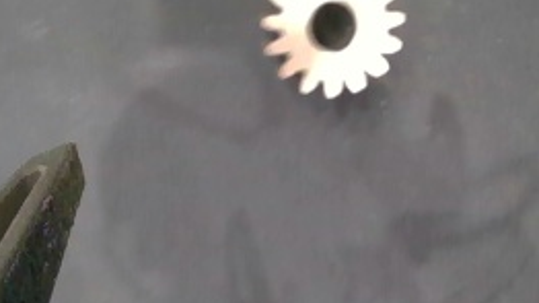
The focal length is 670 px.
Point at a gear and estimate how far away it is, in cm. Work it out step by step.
Position in the image: (334, 23)
Opposite edges: (264, 26), (393, 26)
Apparent span = 393 - 264 = 129 px
Real span ~ 4.0 cm
Distance from the camera = focal length * real span / apparent span = 670 * 4.0 / 129 = 20.8 cm
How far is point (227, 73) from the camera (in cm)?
22.8
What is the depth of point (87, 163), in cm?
23.4
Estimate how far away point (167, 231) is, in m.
0.245
